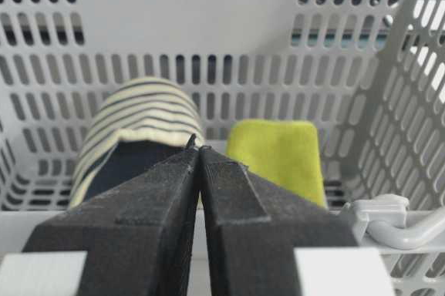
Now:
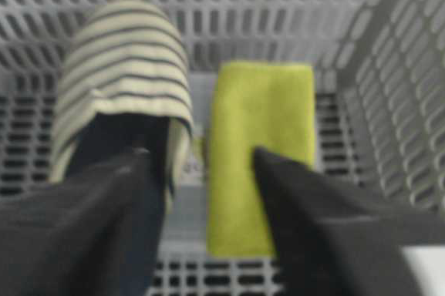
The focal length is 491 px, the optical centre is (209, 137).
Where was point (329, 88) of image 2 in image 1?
[334, 176]
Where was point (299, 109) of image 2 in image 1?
[306, 158]
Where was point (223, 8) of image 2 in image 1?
[233, 92]
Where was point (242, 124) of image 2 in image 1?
[253, 170]
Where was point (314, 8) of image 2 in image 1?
[313, 93]
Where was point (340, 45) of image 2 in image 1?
[340, 131]
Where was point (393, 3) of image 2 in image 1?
[383, 82]
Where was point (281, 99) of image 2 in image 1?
[288, 151]
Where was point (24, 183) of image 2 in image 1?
hidden
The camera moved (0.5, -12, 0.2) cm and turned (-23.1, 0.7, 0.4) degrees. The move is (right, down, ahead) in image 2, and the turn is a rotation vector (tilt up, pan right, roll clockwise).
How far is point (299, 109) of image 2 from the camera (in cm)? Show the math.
In image 1: (306, 158)
Lens distortion: small
Without the rotation = (306, 158) rotated by (23.1, -0.7, -0.4) degrees = (305, -49)
Disparity in y = -49 - 109 = -158 px
Pixels from centre = -49 - 137 = -186 px
Depth = (focal length · move down - pixels from centre · move ahead) / disparity = (491 · (-12) - (-186) · 0.2) / (-158) = (-5892 - (-37.2)) / (-158) = -5854.8 / (-158) = 37.1 cm
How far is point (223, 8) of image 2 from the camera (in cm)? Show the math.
In image 1: (233, 92)
Lens distortion: small
Without the rotation = (233, 92) rotated by (23.1, -0.7, -0.4) degrees = (229, -128)
Disparity in y = -128 - 8 = -136 px
Pixels from centre = -128 - 137 = -265 px
Depth = (focal length · move down - pixels from centre · move ahead) / disparity = (491 · (-12) - (-265) · 0.2) / (-136) = (-5892 - (-53)) / (-136) = -5839 / (-136) = 42.9 cm
